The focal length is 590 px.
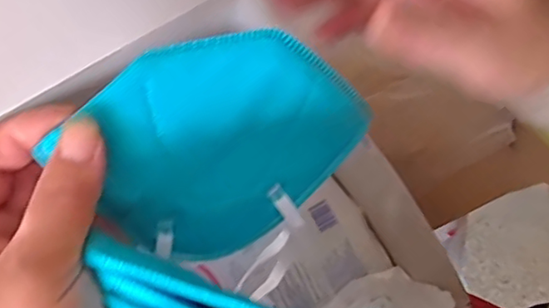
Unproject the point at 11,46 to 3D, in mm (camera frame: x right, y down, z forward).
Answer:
(-143, -58, 318)

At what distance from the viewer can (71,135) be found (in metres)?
0.216

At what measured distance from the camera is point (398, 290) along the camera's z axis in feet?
1.509

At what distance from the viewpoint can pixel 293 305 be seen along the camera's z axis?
0.496 meters

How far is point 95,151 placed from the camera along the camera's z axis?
0.216 metres

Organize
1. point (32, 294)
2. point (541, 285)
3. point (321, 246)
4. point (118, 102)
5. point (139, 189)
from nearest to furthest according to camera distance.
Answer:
point (32, 294) → point (118, 102) → point (139, 189) → point (321, 246) → point (541, 285)

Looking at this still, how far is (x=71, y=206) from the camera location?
0.679 feet

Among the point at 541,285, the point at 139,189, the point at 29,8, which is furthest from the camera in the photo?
the point at 541,285

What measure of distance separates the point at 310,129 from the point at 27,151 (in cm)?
12.1

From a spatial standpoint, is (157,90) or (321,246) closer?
(157,90)

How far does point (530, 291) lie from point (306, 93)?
2.656 feet

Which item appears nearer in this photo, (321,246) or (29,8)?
(29,8)

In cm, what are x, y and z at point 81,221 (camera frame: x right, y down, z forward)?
(-6.9, 2.4, 20.9)

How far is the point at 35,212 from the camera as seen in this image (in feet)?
0.673

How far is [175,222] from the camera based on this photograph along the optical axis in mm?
262

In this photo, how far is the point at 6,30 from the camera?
0.311m

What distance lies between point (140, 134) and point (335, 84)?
3.48 inches

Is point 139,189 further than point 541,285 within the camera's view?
No

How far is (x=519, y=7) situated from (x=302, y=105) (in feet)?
0.315

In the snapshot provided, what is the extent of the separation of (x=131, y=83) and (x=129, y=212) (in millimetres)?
59

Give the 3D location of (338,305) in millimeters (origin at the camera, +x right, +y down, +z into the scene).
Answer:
(52, 122, 472)

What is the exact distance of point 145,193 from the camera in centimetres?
24.9
